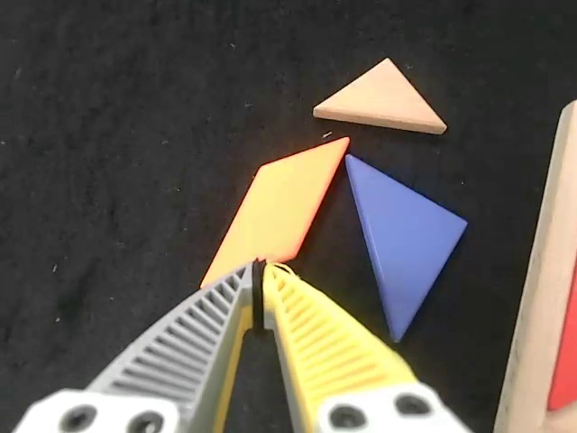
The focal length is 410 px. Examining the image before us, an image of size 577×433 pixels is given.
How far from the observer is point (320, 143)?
157 mm

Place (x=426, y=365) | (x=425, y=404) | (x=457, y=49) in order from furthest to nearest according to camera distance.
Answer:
(x=457, y=49) > (x=426, y=365) > (x=425, y=404)

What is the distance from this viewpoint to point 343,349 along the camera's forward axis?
92 millimetres

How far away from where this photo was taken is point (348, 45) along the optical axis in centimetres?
16.4

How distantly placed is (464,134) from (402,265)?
0.056 metres

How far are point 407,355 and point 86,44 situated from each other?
176 millimetres

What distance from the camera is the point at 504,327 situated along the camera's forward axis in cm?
13.9

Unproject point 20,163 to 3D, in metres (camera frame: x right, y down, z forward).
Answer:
(-0.104, -0.019, 0.165)

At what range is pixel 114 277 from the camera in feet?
0.504

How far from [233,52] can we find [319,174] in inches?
2.56

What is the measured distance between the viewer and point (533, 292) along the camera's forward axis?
136 millimetres

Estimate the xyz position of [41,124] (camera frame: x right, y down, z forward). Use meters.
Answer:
(-0.096, -0.036, 0.168)

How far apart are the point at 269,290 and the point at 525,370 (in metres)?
0.087

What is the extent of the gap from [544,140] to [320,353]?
120 mm

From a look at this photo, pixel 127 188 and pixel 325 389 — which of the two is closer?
pixel 325 389

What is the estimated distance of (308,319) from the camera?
0.339 feet

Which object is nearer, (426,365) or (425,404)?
(425,404)

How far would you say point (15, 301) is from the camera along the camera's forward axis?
0.155 m

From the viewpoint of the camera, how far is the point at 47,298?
0.506 ft

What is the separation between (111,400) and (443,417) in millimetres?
58

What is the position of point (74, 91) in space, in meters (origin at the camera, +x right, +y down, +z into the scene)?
(-0.084, -0.049, 0.169)

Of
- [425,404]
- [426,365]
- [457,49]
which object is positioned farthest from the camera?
[457,49]
